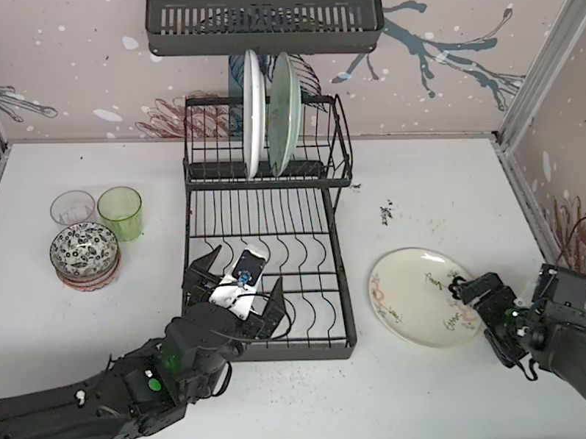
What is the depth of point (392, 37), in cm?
108.7
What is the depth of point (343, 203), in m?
1.13
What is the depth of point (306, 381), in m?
0.88
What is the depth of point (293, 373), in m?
0.89
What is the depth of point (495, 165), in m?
1.19
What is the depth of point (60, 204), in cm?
102.3
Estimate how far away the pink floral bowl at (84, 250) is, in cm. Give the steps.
Physical size ~ 10.3 cm
Edge pixels: (84, 221), (84, 278)
Size in pixels = 278 - 221 = 57 px
Focal length ~ 530 px
Depth = focal length * physical size / size in pixels = 530 * 10.3 / 57 = 95.8 cm
